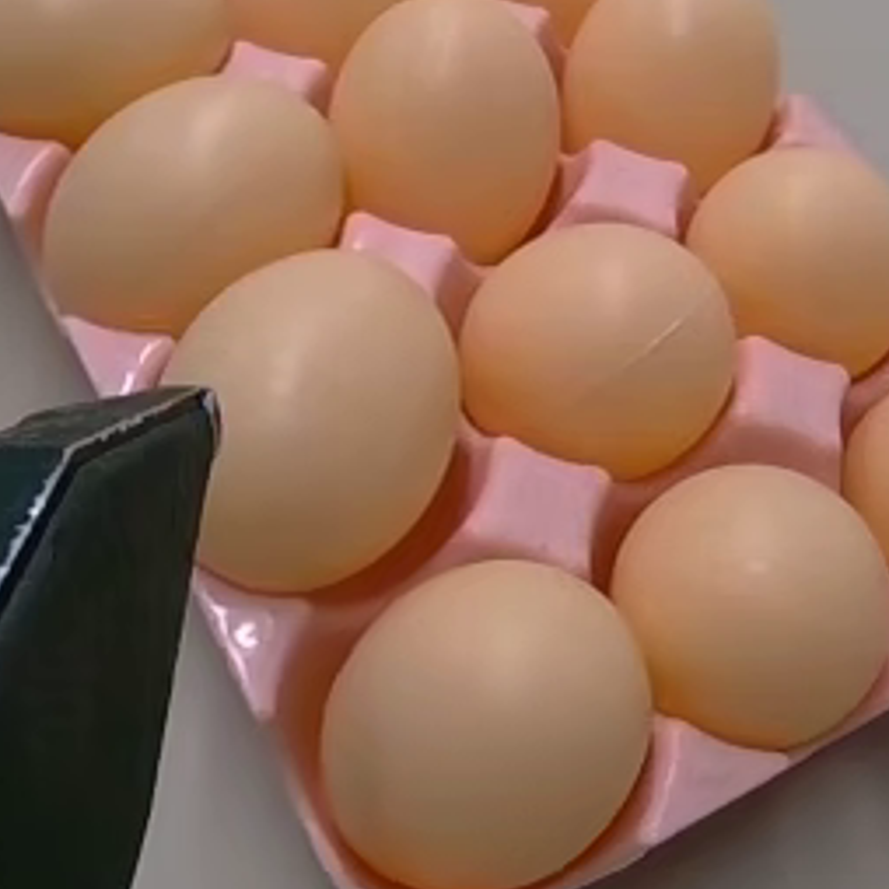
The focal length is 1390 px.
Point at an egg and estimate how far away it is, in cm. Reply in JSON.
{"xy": [488, 701], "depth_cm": 16.7}
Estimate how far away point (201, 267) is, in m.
0.209
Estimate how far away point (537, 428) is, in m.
0.202
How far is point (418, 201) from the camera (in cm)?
23.1
